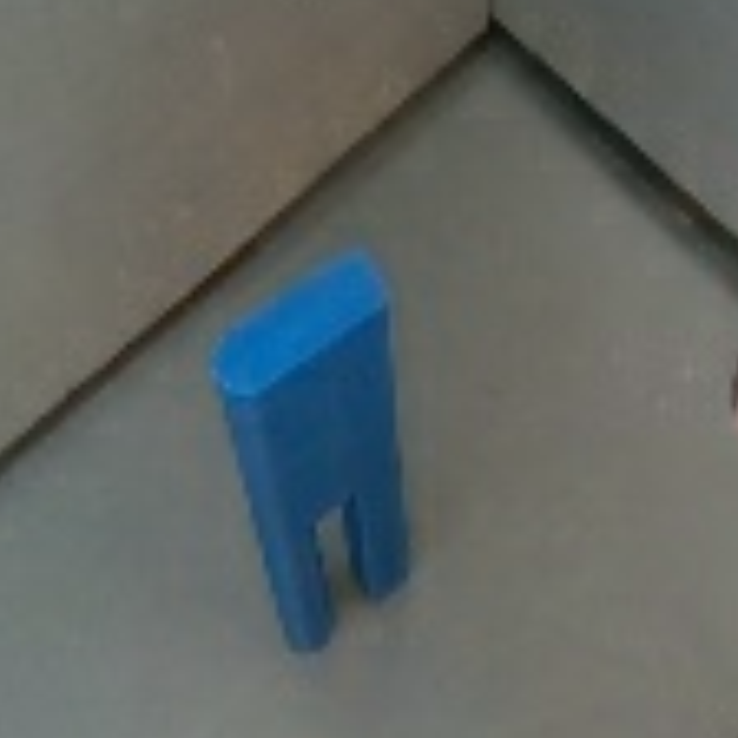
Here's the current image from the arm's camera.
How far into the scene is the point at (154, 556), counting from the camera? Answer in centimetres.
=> Roughly 32.3 cm from the viewpoint.
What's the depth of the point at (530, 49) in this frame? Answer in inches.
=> About 15.5 in from the camera.
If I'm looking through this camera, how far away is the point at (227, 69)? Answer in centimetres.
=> That's 35.8 cm.
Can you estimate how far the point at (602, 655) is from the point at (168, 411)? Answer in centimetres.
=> Estimated: 15.1 cm.
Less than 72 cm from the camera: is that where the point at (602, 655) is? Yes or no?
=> Yes
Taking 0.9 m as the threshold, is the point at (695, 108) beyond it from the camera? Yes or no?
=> No
